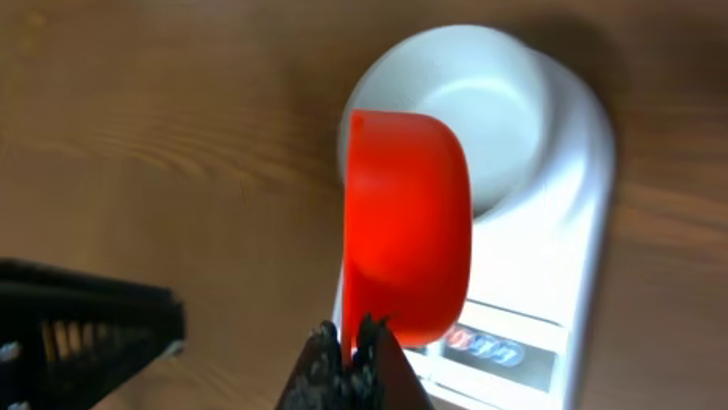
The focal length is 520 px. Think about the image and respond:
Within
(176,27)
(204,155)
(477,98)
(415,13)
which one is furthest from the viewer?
(176,27)

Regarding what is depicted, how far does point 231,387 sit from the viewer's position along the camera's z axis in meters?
0.416

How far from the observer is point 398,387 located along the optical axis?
2.80 inches

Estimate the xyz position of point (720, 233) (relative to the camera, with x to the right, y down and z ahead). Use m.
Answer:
(0.185, 0.015, 0.276)

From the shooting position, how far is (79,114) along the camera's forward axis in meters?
0.647

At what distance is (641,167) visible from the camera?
0.301m

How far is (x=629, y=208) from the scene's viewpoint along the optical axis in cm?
30.0

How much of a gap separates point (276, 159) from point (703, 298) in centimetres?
32.0

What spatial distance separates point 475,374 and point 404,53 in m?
0.193

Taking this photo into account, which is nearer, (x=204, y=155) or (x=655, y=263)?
(x=655, y=263)

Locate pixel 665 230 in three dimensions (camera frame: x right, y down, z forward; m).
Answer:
(0.164, 0.014, 0.288)

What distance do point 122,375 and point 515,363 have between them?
0.205 metres

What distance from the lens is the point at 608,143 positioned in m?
0.296

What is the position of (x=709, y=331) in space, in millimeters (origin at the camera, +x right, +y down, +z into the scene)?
(174, 64, 269)

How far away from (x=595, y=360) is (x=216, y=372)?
292 millimetres

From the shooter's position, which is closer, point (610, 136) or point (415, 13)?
point (610, 136)

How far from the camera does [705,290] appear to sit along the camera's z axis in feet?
0.898

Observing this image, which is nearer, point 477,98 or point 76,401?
point 76,401

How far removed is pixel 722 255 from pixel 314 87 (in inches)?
12.31

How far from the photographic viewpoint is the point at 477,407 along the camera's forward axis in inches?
11.98

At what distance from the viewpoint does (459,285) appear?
108mm

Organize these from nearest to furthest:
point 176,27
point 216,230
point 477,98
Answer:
point 477,98
point 216,230
point 176,27

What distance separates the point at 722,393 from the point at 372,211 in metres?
0.250
